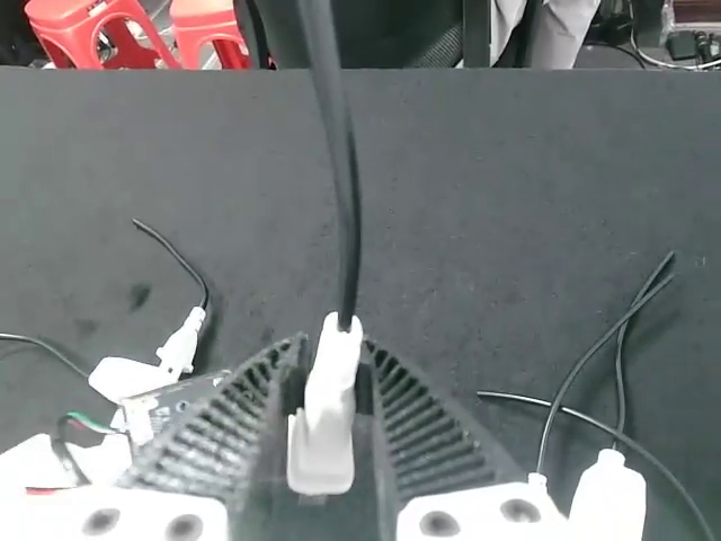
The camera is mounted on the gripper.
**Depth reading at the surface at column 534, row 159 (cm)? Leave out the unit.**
33

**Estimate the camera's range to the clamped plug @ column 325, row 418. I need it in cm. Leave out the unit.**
12

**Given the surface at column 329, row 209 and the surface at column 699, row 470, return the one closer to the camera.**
surface at column 699, row 470

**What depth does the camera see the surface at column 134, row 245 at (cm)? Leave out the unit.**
37

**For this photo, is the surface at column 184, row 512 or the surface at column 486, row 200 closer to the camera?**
surface at column 184, row 512

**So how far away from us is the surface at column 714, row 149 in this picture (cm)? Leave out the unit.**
30

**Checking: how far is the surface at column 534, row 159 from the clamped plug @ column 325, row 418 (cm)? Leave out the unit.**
27

